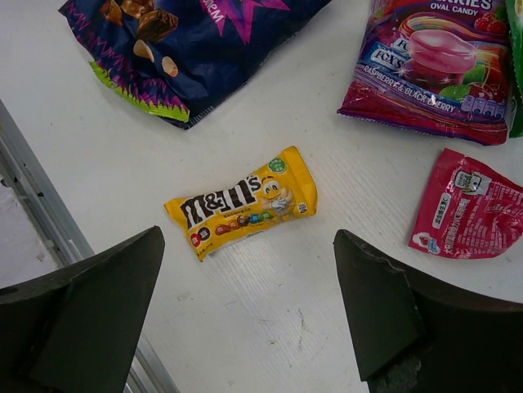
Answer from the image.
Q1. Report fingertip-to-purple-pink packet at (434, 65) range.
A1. 21.1cm

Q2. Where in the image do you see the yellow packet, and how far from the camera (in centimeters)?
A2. (242, 202), 27.6cm

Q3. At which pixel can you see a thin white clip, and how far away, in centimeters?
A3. I can't answer that: there isn't a thin white clip in the photo.

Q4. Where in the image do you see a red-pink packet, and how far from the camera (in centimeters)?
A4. (470, 204), 26.3cm

